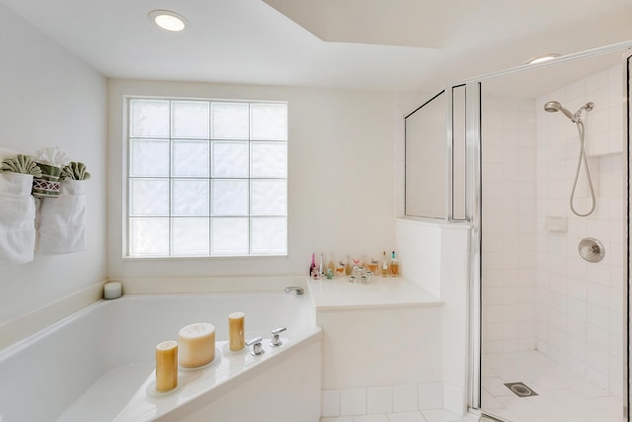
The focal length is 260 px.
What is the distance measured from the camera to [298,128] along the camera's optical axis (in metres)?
2.04

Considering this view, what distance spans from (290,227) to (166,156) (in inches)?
44.2

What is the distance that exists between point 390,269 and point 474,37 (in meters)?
1.55

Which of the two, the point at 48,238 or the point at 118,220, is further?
the point at 118,220

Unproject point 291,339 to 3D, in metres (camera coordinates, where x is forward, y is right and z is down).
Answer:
(1.31, -0.12, 0.65)

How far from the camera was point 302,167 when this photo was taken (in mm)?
2047

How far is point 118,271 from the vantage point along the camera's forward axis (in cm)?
191

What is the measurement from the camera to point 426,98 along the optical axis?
2.10m

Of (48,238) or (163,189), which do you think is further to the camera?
(163,189)

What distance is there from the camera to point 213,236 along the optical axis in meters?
2.07

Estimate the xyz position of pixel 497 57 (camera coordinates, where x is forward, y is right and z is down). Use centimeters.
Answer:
(159, 112, -95)

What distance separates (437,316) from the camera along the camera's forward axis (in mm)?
1473

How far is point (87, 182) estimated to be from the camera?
1.70 metres

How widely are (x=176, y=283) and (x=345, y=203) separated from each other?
4.71ft

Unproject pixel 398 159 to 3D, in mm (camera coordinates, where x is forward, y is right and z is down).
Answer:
(2115, 680, -423)

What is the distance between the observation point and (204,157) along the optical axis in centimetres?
204

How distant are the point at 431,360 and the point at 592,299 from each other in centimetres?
114

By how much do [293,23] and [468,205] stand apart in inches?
53.3

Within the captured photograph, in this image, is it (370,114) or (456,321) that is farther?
(370,114)

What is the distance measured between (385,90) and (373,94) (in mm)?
97

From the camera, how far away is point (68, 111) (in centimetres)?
156
